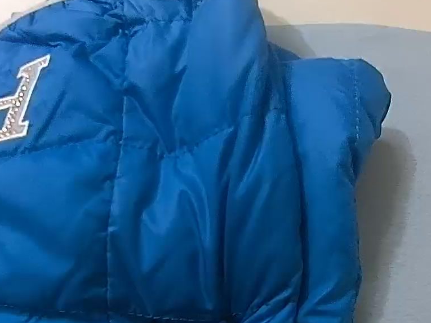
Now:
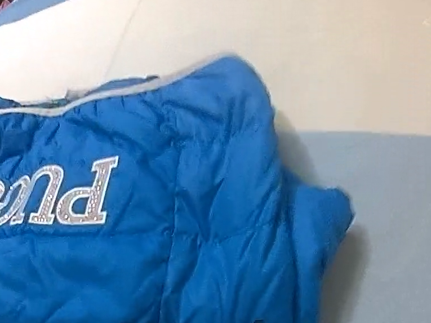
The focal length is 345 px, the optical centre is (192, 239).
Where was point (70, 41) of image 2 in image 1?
out of view
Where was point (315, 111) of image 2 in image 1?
[317, 8]
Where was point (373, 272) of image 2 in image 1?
[419, 187]
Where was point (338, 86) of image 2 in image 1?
out of view
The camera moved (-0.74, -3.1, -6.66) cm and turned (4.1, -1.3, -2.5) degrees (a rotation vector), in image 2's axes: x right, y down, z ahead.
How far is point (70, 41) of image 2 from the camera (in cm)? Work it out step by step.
Same point in image 1: out of view, so can't triangulate
Depth ≈ 37.8 cm
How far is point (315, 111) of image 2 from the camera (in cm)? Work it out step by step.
Same point in image 1: (317, 8)
Lens distortion: too large to triangulate
Depth ≈ 25.2 cm
